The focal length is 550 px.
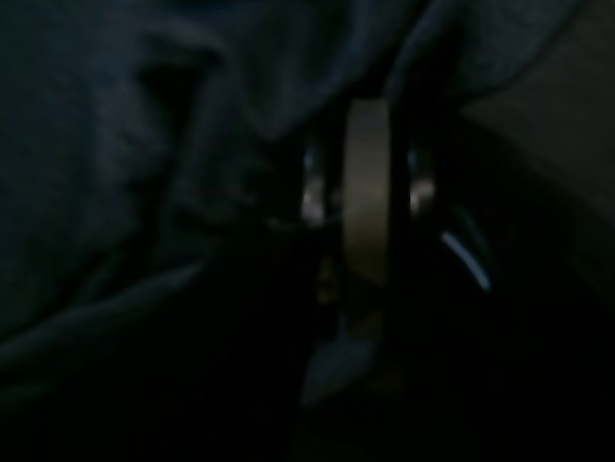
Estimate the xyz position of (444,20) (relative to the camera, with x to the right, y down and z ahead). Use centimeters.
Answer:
(2.7, -4.1, 10.3)

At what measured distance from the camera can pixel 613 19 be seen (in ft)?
0.31

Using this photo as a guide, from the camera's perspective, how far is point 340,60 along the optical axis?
11.8cm

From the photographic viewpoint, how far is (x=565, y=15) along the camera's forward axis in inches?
3.82

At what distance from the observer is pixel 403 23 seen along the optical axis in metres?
0.11

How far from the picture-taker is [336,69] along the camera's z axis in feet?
0.39

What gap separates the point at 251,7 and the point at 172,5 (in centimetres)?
2.1

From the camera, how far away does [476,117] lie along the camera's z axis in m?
0.11

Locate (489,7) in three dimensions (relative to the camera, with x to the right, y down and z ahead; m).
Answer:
(0.035, -0.043, 0.101)

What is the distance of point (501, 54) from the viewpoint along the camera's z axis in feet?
0.34

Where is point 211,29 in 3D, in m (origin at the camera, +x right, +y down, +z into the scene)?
(-0.022, -0.046, 0.128)

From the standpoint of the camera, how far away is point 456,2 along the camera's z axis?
0.10 metres

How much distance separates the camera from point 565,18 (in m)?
0.10
